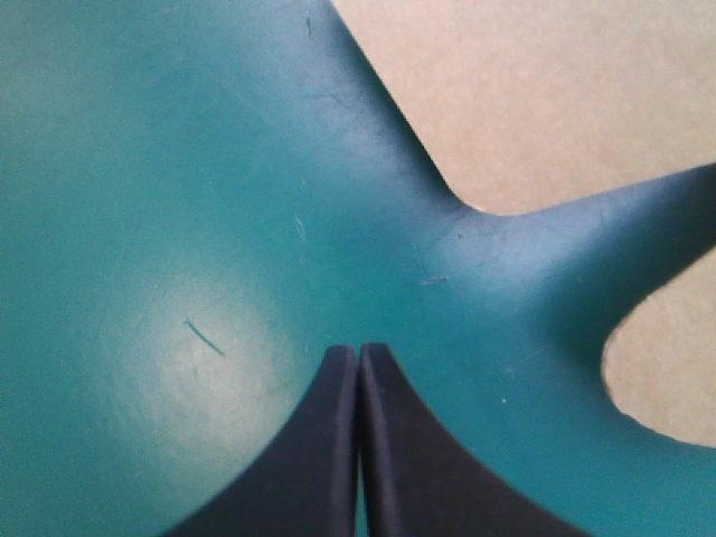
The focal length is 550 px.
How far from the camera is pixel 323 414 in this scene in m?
0.088

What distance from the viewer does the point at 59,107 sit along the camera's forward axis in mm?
209

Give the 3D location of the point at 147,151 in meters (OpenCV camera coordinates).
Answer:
(-0.076, -0.033, 0.206)

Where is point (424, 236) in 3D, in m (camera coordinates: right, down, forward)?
(0.025, -0.002, 0.195)

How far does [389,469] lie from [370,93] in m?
0.145

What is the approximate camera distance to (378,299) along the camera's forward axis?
199 millimetres

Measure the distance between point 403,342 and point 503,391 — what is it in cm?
3.9

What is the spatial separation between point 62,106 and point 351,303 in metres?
0.131

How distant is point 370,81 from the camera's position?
193 mm

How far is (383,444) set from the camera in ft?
0.260

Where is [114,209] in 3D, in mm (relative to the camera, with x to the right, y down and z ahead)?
(-90, -12, 210)

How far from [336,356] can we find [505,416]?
4.39 inches

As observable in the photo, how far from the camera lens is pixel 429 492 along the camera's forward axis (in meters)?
0.067

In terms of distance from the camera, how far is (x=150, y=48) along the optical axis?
202 millimetres

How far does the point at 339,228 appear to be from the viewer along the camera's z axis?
19.9 cm

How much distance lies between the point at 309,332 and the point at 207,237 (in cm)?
5.2

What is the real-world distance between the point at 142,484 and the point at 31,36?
0.175 metres

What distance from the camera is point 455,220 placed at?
194mm
